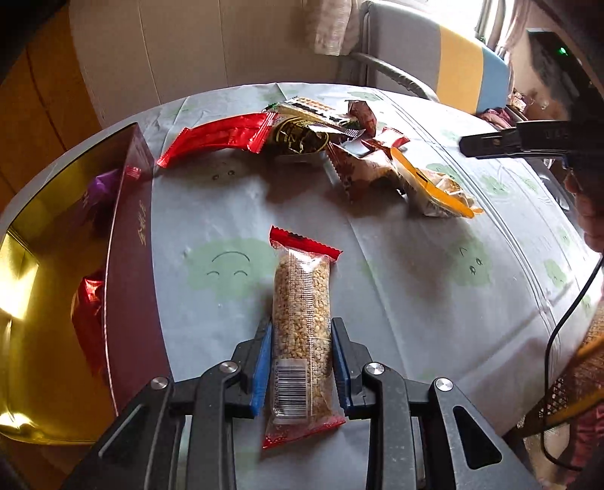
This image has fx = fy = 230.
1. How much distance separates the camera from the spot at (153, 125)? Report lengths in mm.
Estimated at 253 mm.
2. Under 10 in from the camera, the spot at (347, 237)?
yes
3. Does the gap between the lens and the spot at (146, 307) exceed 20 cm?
no
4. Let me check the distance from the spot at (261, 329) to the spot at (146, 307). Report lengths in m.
Approximately 0.071 m.
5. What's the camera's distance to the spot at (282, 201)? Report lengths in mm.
The camera is 172 mm from the spot at (282, 201).
